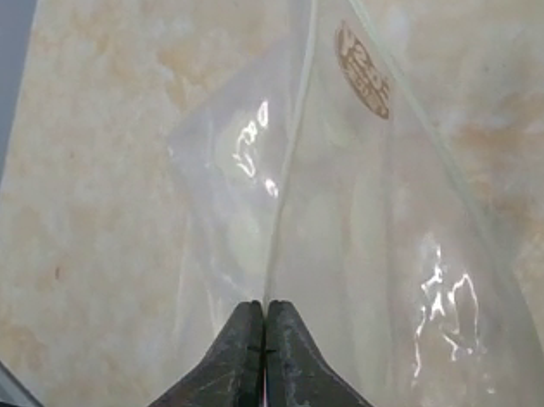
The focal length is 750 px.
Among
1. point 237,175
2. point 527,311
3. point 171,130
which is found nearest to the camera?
point 527,311

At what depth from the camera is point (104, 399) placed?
1.629 feet

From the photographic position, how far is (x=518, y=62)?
30.1 cm

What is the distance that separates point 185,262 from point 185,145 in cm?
6.9

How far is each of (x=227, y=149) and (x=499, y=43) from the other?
0.534 ft

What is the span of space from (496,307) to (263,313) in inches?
7.16

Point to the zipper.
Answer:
[303, 90]

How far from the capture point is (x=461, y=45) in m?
0.320

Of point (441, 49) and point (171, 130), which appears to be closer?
point (441, 49)

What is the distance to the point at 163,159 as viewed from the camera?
46.7 cm

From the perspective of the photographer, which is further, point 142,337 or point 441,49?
point 142,337

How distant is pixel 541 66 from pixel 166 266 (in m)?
0.254

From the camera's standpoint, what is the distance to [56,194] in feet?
1.836

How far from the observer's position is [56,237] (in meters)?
0.555

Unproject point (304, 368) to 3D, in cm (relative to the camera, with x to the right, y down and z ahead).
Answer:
(0.5, 2.3, 10.6)

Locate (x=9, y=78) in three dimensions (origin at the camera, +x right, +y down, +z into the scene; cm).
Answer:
(-23.2, -11.1, 66.7)

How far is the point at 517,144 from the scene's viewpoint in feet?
0.982

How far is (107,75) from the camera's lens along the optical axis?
0.519 metres
